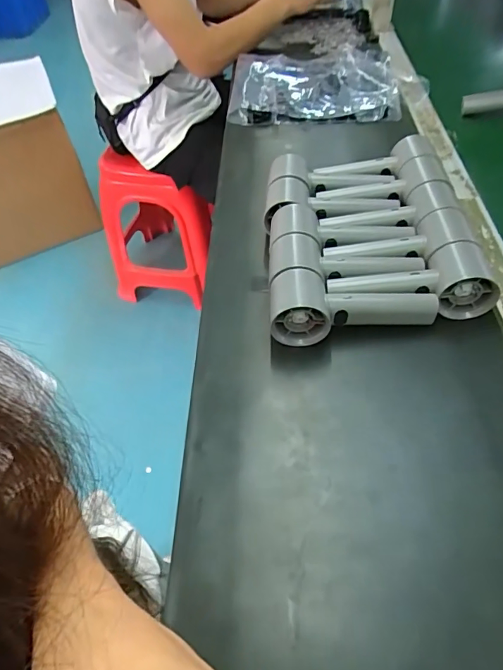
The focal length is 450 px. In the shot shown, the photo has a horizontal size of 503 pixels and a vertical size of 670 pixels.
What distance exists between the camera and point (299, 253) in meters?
0.467

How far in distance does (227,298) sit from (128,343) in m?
1.197

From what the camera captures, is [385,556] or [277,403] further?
[277,403]

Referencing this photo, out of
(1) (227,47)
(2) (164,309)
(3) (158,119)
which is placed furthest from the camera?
(2) (164,309)

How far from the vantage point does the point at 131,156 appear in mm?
1195

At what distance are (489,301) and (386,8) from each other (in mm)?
766

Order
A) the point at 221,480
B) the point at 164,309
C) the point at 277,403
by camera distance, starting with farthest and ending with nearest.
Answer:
the point at 164,309 → the point at 277,403 → the point at 221,480

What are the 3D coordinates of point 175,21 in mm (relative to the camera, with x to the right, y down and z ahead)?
(-141, -577, 828)

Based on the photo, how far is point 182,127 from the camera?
3.589ft

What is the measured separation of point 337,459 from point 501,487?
126 mm

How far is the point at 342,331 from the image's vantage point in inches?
17.45

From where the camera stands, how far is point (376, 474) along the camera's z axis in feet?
1.178

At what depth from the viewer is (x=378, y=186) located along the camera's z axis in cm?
54.7

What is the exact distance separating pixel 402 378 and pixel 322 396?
7.7 centimetres

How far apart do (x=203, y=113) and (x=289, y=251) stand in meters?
0.852

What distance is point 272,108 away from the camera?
74.8cm

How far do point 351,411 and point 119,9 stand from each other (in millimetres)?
879

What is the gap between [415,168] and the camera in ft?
1.738

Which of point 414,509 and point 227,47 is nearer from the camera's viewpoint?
point 414,509

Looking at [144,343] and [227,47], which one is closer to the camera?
[227,47]

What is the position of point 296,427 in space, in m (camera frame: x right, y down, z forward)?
(0.039, 0.080, 0.387)

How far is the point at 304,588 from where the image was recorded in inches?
12.26

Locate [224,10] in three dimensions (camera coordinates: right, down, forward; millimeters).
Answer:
(-61, -729, 1012)
